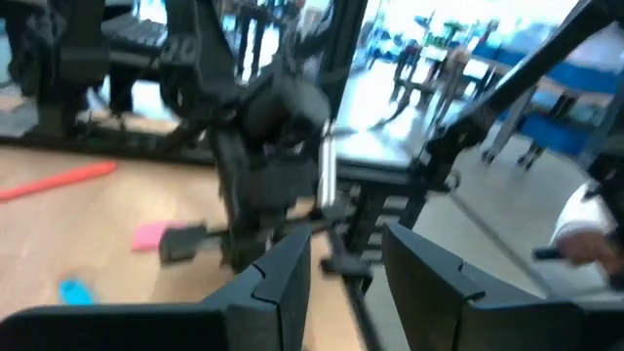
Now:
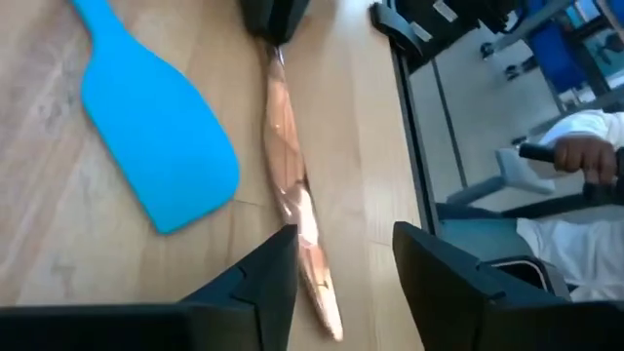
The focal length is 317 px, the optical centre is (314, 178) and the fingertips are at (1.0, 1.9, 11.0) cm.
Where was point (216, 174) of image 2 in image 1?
out of view
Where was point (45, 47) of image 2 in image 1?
out of view
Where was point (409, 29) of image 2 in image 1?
[359, 266]
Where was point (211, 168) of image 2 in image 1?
out of view
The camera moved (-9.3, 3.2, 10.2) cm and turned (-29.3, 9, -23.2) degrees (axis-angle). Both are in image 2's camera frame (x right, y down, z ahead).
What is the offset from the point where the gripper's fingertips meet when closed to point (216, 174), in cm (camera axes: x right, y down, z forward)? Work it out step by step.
In image 1: out of view, so can't triangulate
Estimated depth ~ 11.3 cm
Right of the camera = (x - centre x) * depth / focal length = (216 - 314) * 11.3 / 317 = -3.5 cm
Down from the camera = (y - centre y) * depth / focal length = (174 - 178) * 11.3 / 317 = -0.1 cm
From the fingertips = (right, down, depth) - fingertips = (-3.5, -0.1, 11.3) - (1.0, 1.9, 11.0) = (-4.5, -2.0, 0.3) cm
Between the fingers? no
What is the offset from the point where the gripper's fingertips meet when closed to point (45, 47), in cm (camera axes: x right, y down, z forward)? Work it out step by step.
In image 1: out of view, so can't triangulate
Estimated depth ~ 9.8 cm
Right of the camera = (x - centre x) * depth / focal length = (45 - 314) * 9.8 / 317 = -8.3 cm
Down from the camera = (y - centre y) * depth / focal length = (47 - 178) * 9.8 / 317 = -4.0 cm
From the fingertips = (right, down, depth) - fingertips = (-8.3, -4.0, 9.8) - (1.0, 1.9, 11.0) = (-9.3, -5.9, -1.2) cm
Between the fingers? no
